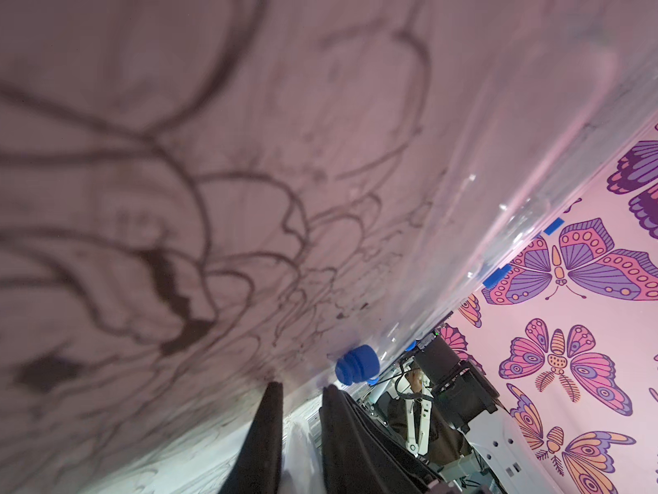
Input: Distance between end-effector fingertips and the loose stopper at (356,365)?
[1] 11 cm [2] 2 cm [3] 5 cm
Output: 3
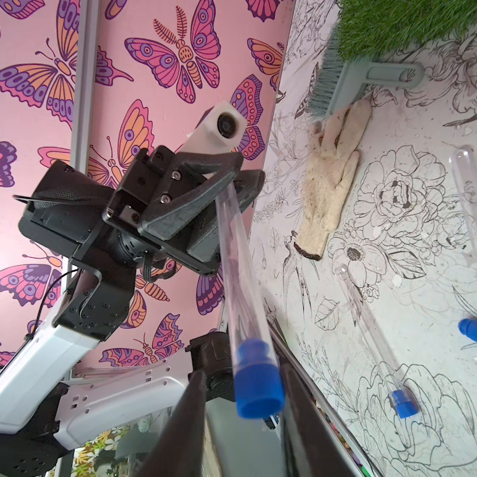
Input: Distance between end-effector fingertips and the worn glove at (329,181)?
[1] 18 cm [2] 33 cm [3] 62 cm
Output: 2
